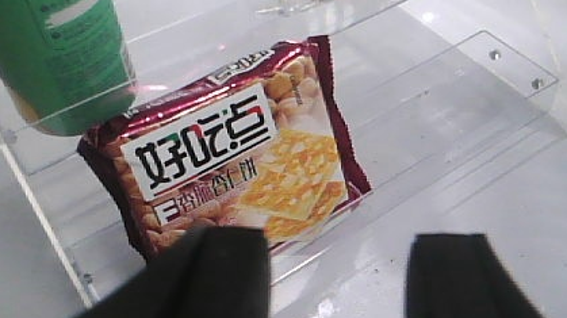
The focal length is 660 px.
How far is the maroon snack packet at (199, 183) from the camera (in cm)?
37.6
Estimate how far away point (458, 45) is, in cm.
57.2
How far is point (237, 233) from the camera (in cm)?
11.4
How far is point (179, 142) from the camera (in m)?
0.34
